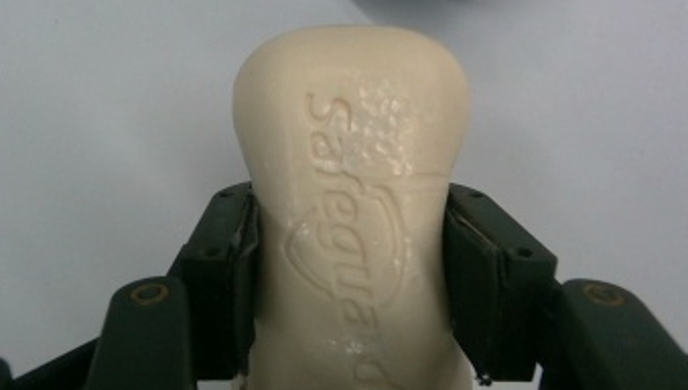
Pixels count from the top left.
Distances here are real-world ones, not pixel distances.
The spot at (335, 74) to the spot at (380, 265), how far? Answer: about 0.036 m
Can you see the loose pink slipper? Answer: nope
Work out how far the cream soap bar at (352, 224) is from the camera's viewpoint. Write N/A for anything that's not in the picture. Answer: about 0.081 m
